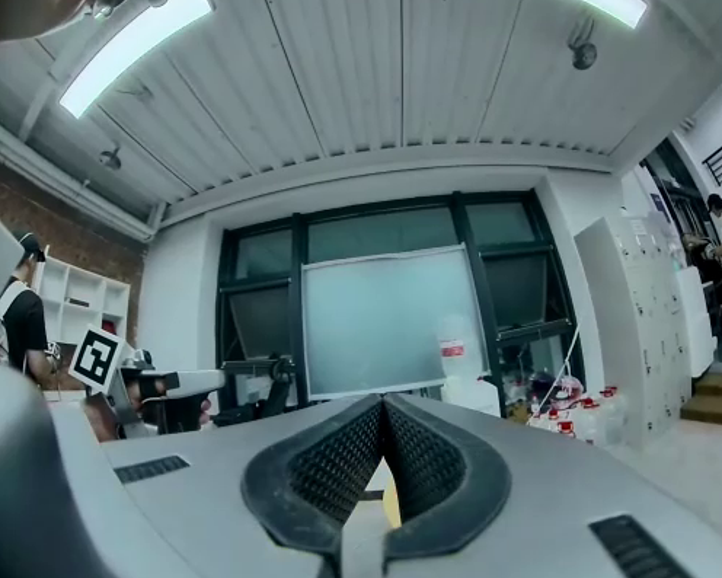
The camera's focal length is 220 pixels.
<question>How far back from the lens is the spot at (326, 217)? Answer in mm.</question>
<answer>roughly 2223 millimeters</answer>
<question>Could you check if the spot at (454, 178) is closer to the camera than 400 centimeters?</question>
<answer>yep</answer>
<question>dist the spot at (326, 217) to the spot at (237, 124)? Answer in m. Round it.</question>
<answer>roughly 1.17 meters</answer>
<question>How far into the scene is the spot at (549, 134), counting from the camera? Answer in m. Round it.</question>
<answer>roughly 1.40 meters</answer>
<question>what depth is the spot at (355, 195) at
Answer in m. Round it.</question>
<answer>roughly 2.03 meters</answer>
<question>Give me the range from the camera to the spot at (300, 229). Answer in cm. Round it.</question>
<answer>roughly 218 centimeters</answer>
